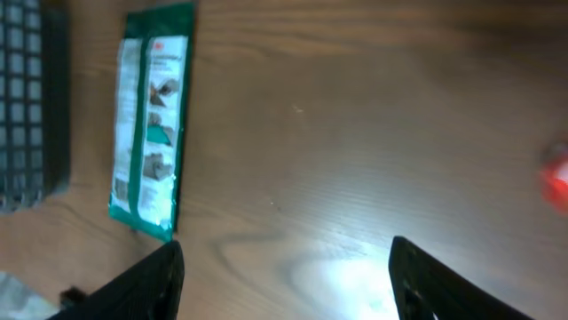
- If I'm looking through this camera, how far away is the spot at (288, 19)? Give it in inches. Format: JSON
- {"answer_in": 11.2}
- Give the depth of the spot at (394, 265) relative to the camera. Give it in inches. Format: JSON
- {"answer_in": 3.4}
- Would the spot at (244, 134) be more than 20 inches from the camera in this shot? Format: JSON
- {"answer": false}
